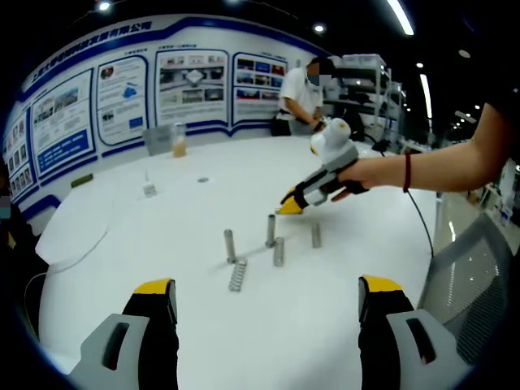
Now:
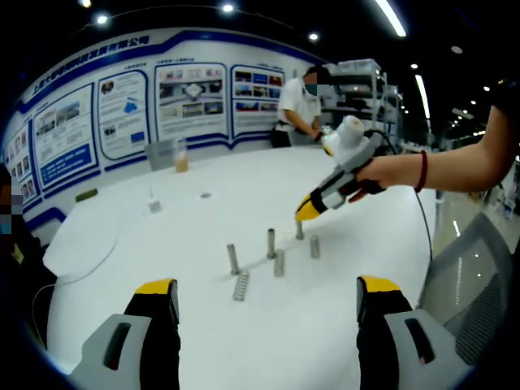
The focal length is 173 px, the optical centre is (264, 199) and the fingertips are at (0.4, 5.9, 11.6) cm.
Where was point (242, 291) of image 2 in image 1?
[239, 281]
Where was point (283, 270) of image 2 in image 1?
[283, 259]
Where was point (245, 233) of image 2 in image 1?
[243, 218]
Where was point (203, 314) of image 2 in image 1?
[197, 306]
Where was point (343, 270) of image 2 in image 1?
[344, 262]
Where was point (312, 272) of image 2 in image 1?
[312, 263]
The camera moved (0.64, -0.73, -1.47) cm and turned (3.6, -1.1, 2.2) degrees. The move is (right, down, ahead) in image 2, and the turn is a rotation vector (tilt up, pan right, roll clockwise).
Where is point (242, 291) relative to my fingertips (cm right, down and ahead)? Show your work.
Match in image 1: (239, 281)
Lens distortion: too large to triangulate
Estimated depth ≈ 22.7 cm
Right of the camera ≈ -3.2 cm
Down from the camera ≈ 13.6 cm
Offset = (right, down, depth) - fingertips = (-3.2, 13.6, 22.7) - (0.4, 5.9, 11.6) = (-3.6, 7.7, 11.1) cm
Between the fingers? no
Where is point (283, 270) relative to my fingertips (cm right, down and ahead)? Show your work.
Match in image 1: (283, 259)
Lens distortion: small
With the camera's turn undone = (283, 259) rotated by (-3.6, 1.1, -2.2) degrees = (289, 271)
Shift in x = 289 - 283 = 6 px, too small to triangulate
Estimated depth ≈ 26.4 cm
Right of the camera ≈ 3.2 cm
Down from the camera ≈ 11.6 cm
Offset = (right, down, depth) - fingertips = (3.2, 11.6, 26.4) - (0.4, 5.9, 11.6) = (2.8, 5.7, 14.8) cm
Between the fingers? no
